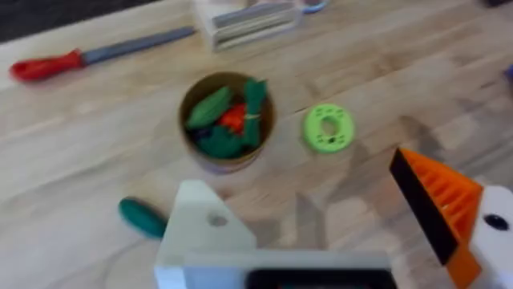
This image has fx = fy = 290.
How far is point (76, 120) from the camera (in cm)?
48.5
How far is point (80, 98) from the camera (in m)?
0.50
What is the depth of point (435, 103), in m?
0.58
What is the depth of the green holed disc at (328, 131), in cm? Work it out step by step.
True size ≈ 9.0 cm
Edges: (328, 103), (328, 152)
Size in the image = 152 − 103 = 49 px
Depth = focal length × true size ÷ size in the image = 290 × 9.0 ÷ 49 = 53.3 cm
